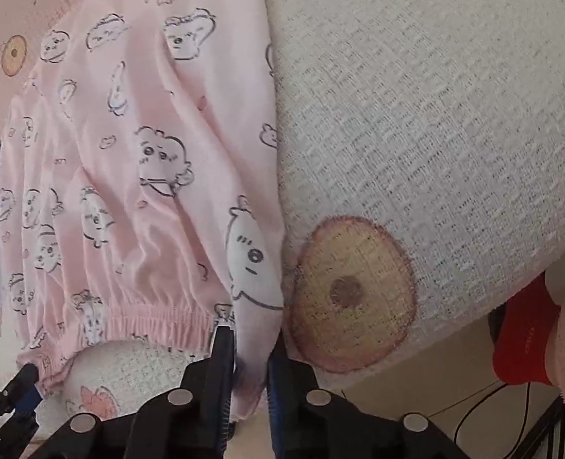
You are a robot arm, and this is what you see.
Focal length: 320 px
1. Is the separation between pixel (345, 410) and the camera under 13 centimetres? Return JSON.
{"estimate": true}
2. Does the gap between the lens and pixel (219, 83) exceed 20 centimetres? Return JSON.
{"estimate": false}
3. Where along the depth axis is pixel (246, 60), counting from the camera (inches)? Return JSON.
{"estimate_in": 5.0}
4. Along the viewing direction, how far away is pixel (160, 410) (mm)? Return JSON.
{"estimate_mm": 61}
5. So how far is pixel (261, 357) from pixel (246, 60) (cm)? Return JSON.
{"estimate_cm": 12.3}
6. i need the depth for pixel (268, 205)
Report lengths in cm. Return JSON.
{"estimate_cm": 12.5}
